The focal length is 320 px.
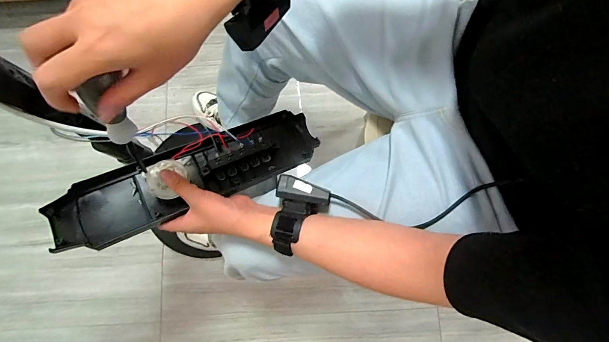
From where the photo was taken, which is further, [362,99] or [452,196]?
[362,99]

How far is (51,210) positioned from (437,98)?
20.01 inches

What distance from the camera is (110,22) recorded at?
212 millimetres

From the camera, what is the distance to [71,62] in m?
0.211

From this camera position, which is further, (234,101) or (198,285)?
(198,285)

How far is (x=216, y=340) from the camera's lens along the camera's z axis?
36.85 inches

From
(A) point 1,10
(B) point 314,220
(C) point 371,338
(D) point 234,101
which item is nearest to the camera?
(B) point 314,220

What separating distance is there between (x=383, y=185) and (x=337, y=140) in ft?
1.989

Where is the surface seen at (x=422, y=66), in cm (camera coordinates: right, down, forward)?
(16.8, -14.9, 45.7)

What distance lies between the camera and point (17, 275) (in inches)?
39.79

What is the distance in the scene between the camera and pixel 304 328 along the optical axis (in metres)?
0.938

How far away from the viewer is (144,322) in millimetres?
963

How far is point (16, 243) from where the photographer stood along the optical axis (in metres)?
1.027

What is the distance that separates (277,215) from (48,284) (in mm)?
1024

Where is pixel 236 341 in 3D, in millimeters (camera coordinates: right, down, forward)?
(-198, 495, 932)

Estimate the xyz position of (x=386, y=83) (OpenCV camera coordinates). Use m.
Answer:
(0.121, -0.129, 0.474)

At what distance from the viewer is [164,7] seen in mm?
227

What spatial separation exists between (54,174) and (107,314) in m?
0.489

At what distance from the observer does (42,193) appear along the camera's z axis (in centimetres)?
104.6

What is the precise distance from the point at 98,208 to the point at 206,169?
0.465 ft

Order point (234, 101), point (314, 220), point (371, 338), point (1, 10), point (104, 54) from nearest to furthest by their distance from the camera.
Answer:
point (104, 54) → point (314, 220) → point (234, 101) → point (371, 338) → point (1, 10)

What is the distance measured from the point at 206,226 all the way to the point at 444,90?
1.173 feet

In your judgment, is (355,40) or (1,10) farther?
(1,10)
